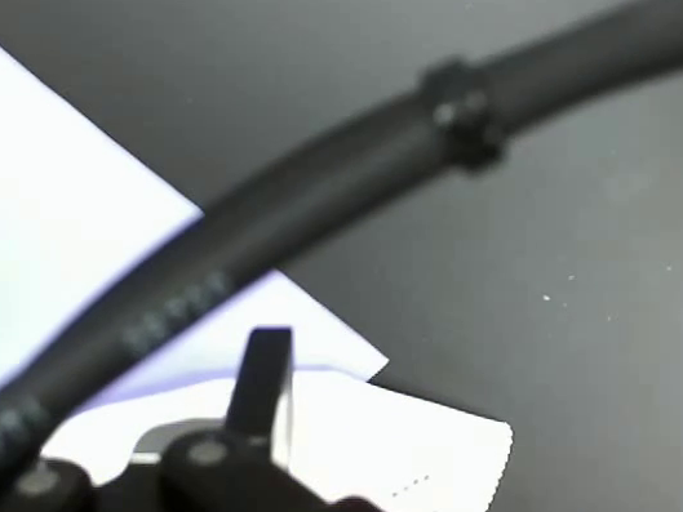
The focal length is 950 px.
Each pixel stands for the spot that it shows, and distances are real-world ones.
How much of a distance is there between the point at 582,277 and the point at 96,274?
0.191 meters

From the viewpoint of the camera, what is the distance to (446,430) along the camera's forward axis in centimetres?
38.3

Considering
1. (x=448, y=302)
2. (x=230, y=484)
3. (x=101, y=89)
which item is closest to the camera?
(x=230, y=484)

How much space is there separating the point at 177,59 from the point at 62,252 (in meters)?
0.084

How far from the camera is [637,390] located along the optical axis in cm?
39.2

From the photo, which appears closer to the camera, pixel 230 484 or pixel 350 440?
pixel 230 484

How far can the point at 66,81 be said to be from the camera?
34.7 cm

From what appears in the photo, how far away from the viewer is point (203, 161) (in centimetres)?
35.7

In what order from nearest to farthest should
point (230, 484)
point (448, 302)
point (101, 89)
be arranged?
point (230, 484) → point (101, 89) → point (448, 302)

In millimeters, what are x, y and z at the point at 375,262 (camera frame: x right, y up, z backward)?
(13, -3, -371)

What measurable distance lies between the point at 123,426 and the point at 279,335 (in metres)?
0.240

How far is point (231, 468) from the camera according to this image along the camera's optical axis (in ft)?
0.369

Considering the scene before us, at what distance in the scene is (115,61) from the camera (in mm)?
347

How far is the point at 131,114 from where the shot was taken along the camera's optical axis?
35.1 centimetres

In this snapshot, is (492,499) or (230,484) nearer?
(230,484)

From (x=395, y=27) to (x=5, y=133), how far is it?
148 mm

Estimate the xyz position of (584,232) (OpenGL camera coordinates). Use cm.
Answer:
(9.7, 0.9, -37.6)

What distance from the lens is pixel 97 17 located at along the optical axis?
1.127 ft

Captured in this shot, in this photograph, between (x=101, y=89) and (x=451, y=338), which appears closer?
(x=101, y=89)

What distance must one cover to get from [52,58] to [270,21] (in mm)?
80

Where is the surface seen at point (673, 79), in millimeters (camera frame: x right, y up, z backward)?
(130, 69, -366)

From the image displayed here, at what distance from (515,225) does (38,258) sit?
18.3cm

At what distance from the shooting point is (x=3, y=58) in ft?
1.126
